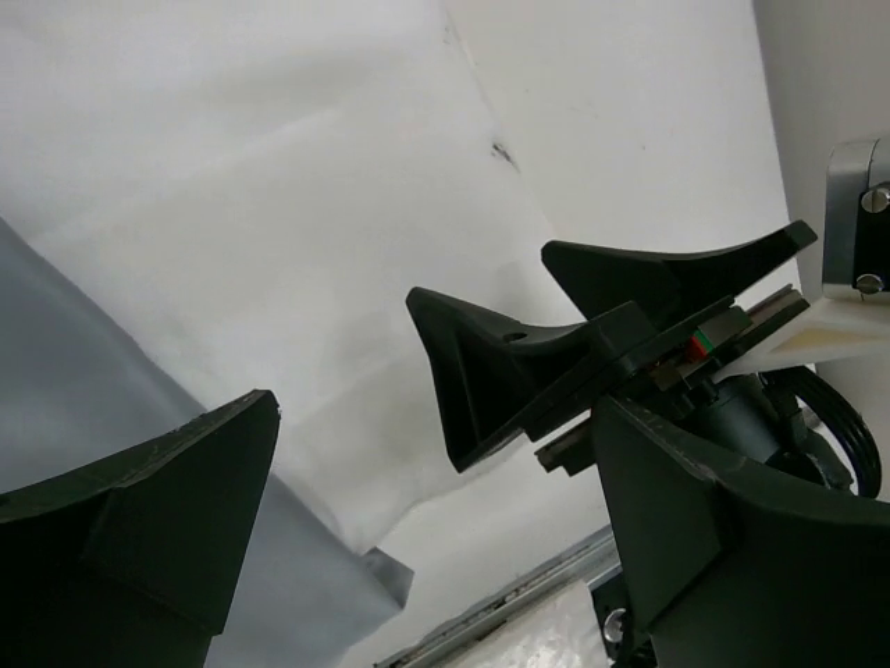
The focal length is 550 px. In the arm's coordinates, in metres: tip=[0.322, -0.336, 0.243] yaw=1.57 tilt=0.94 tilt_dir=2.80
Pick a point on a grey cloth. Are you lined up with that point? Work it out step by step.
Grey cloth: pixel (85, 395)
Spot straight below the gripper: (309, 364)
Error right in the picture: about -0.108 m
Error up in the picture: about -0.010 m
Picture right, in the arm's axes = (cos(yaw), sin(yaw)) = (cos(1.57), sin(1.57)) = (0.001, 1.000)
Picture up, in the arm's axes = (-sin(yaw), cos(yaw)) = (-1.000, 0.001)
Move = error right * picture right + error up * picture up = -0.108 * (0.001, 1.000) + (-0.010) * (-1.000, 0.001) = (0.010, -0.108) m
New position = tip + move = (0.322, -0.336) + (0.010, -0.108) = (0.332, -0.444) m
Length of the move = sqrt(0.010^2 + (-0.108)^2) = 0.108 m
Lined up (within 0.02 m)? 0.108 >= 0.02, so no
